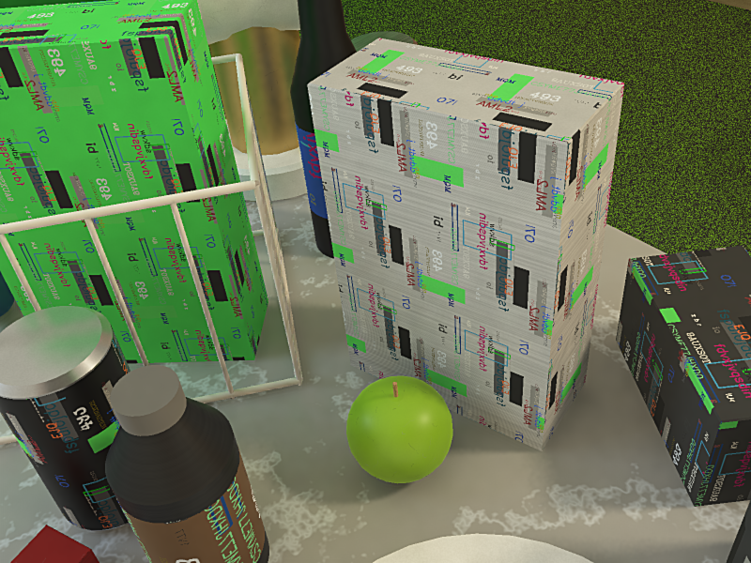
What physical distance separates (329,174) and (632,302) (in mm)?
209

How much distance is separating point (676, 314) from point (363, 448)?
0.632ft

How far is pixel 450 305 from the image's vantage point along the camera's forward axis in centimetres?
42.2

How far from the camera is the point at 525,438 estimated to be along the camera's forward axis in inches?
17.80

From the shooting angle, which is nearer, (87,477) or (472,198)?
(472,198)

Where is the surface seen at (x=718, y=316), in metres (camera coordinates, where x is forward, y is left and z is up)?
(0.423, -0.194, -0.020)

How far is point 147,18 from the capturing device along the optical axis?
1.333 feet

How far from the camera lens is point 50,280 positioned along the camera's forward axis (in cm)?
49.3

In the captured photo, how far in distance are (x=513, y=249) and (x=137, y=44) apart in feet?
0.717

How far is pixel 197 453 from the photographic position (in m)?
0.336

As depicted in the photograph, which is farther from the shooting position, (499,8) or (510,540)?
(499,8)

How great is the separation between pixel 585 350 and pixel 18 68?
36.0 cm

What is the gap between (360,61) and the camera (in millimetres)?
402

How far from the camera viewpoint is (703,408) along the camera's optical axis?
385 mm

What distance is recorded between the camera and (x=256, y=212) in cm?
67.9

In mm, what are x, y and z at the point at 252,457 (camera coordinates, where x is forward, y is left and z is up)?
(467, 77, -109)

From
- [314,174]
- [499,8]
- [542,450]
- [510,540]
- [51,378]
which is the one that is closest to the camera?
[51,378]
